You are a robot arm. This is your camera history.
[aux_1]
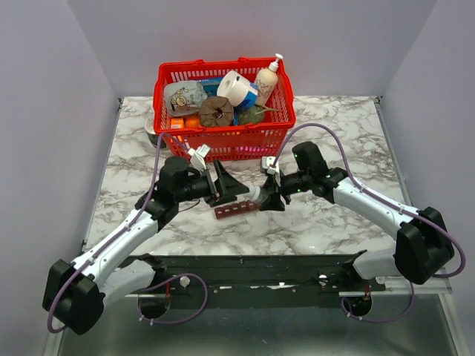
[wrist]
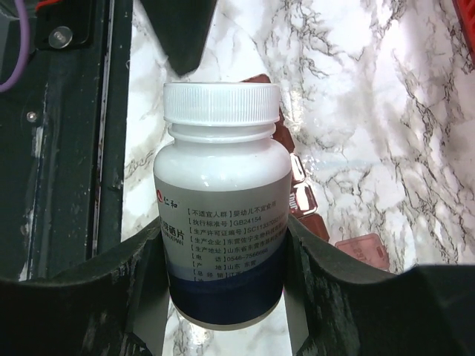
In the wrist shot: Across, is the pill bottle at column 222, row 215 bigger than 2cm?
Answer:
Yes.
